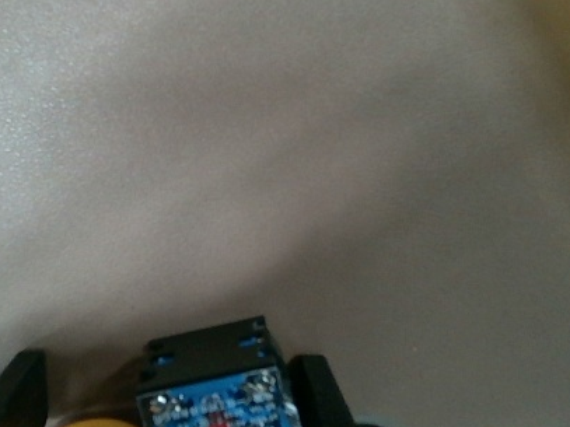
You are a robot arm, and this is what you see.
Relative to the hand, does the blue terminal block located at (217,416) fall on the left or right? Right for the blue terminal block located at (217,416).
